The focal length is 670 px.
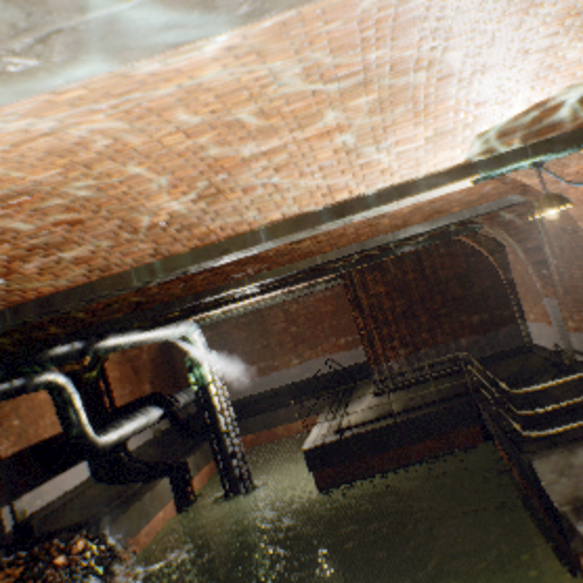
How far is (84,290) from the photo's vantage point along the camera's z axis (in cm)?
642

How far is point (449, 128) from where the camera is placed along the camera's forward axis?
512 cm

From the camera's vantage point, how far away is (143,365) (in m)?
27.1

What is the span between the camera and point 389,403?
20.2 meters

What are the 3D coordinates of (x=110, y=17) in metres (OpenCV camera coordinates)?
(-0.38, -0.59, 1.44)

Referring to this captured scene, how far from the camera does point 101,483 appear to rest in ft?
70.7

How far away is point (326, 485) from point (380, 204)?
1421cm

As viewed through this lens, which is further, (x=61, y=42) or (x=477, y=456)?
(x=477, y=456)

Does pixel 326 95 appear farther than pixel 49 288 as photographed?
No

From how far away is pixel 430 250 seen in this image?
20.5m

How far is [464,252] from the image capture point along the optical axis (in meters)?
20.4

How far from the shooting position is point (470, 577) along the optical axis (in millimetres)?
17948

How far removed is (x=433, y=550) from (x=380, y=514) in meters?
1.71

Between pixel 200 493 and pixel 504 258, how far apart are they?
1274 cm

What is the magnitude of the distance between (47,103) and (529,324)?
61.8 feet

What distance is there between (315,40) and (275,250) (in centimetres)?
742

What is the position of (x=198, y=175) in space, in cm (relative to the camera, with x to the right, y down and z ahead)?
(-64, -84, 480)

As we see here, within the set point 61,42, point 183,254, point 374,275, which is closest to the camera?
point 61,42

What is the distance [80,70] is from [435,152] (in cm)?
424

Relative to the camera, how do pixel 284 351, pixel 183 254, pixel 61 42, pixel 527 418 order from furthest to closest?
1. pixel 284 351
2. pixel 527 418
3. pixel 183 254
4. pixel 61 42

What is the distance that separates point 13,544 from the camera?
1689 cm

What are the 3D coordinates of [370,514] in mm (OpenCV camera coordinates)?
(2260, 6128, 18643)

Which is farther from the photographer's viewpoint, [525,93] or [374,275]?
[374,275]
